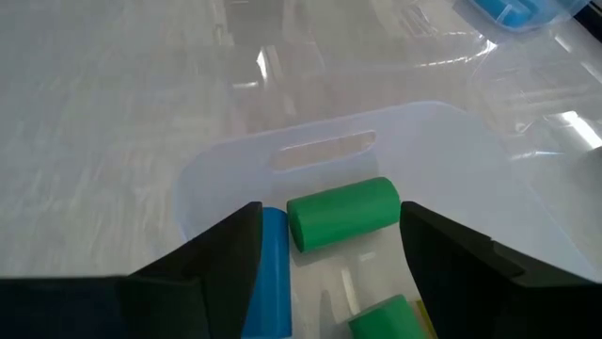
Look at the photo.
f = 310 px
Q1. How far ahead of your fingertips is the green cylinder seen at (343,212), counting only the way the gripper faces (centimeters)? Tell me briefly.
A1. Still 5.2 centimeters.

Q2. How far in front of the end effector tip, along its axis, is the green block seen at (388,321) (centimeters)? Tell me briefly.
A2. 1.2 centimeters along the approach axis.

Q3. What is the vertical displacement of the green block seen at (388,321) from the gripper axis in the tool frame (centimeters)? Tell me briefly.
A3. 6.0 centimeters down in the tool frame.

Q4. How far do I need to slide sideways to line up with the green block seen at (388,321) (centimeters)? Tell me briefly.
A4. That's 3.0 centimeters to the right.

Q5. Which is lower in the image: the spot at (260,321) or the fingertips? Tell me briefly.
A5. The spot at (260,321) is lower in the image.

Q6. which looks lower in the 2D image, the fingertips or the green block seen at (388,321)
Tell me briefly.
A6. The green block seen at (388,321) is lower in the 2D image.

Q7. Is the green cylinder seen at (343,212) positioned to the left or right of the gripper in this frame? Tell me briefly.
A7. Hmm, right.

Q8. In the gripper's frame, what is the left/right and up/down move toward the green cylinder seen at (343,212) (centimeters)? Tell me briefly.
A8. It's 1.3 centimeters to the right and 2.5 centimeters down.

